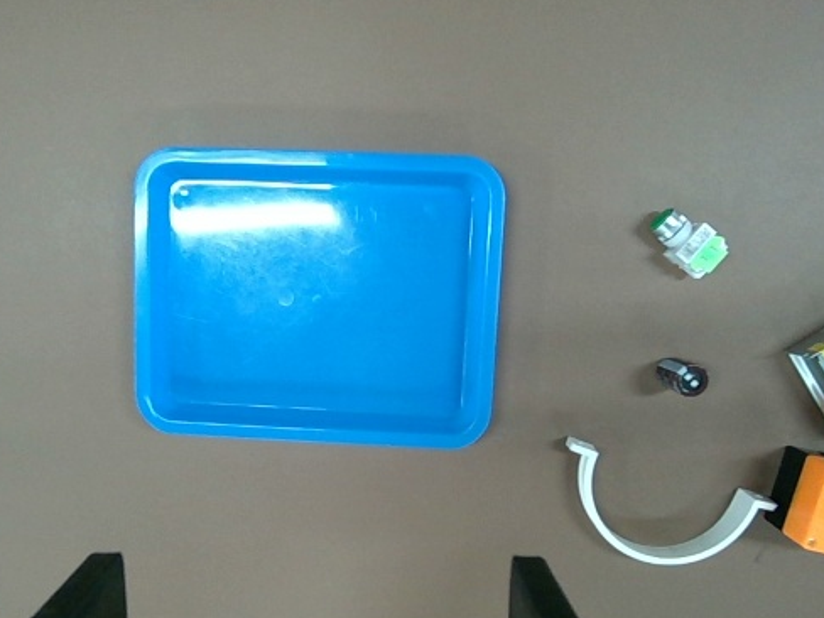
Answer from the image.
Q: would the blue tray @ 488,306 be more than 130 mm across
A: yes
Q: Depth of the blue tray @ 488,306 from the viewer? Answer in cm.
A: approx. 59.0 cm
